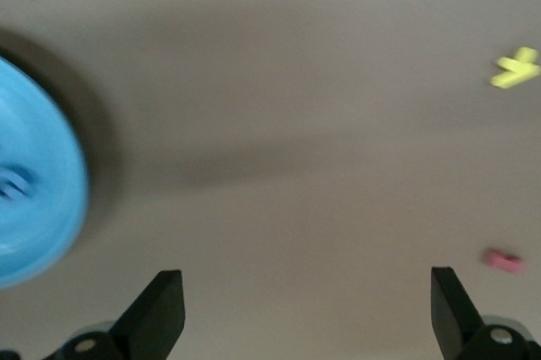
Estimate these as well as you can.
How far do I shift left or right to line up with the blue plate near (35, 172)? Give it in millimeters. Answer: Left: 214mm.
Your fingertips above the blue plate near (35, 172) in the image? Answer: No.
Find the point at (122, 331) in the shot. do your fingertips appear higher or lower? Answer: Higher.
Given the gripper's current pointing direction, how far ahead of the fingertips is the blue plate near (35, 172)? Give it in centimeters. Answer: 15.6cm.
